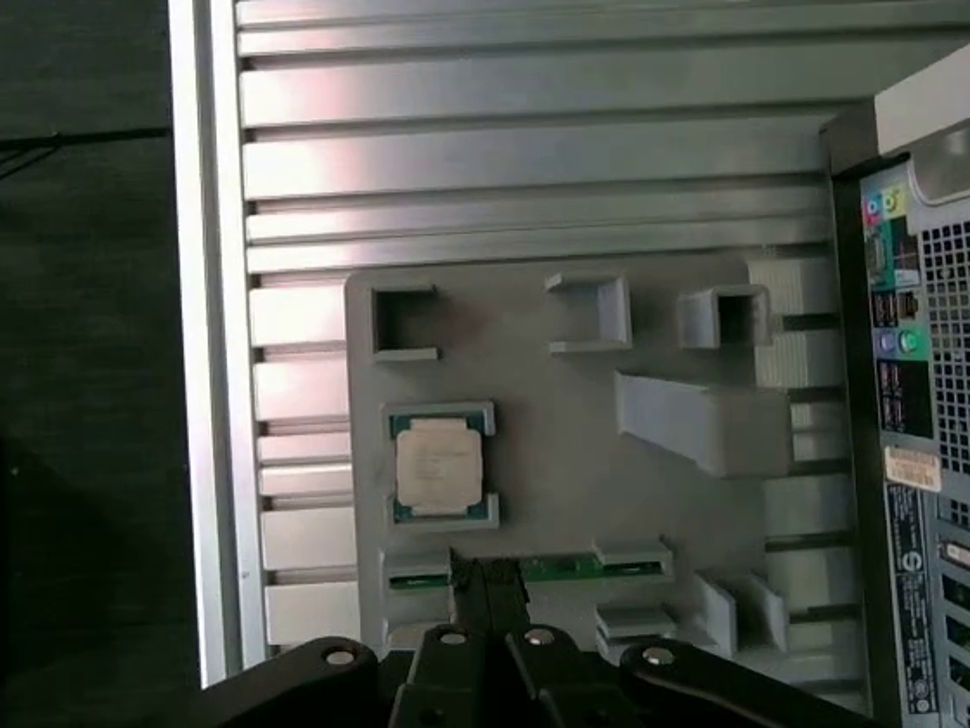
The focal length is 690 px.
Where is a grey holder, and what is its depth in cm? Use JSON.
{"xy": [733, 432], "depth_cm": 22.6}
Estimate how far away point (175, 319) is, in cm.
120.5
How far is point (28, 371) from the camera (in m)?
1.195
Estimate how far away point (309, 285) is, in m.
0.373
